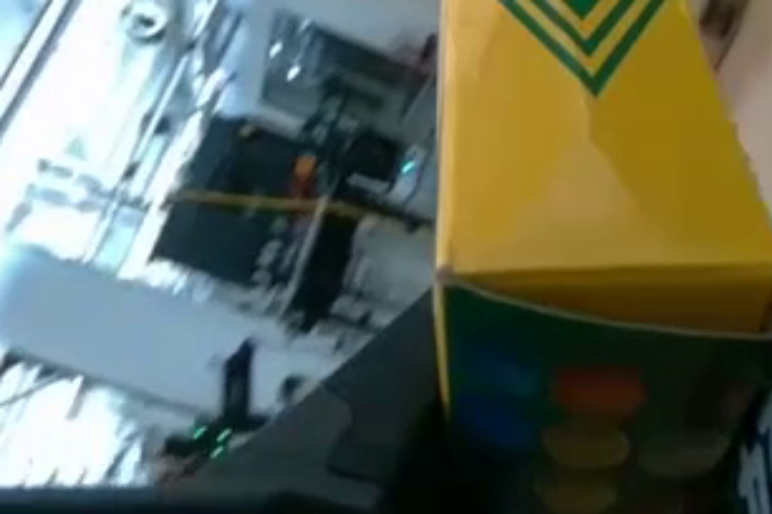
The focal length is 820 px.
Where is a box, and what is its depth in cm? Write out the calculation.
Pixel: (619, 348)
Opposite edges: (438, 220), (761, 202)
Size in pixels = √((761 - 438)² + (220 - 202)²) = 324 px
True size ≈ 2.7 cm
Distance = focal length × true size / size in pixels = 820 × 2.7 / 324 = 6.8 cm
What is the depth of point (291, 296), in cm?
320.1
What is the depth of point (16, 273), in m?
3.288
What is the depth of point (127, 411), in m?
3.434
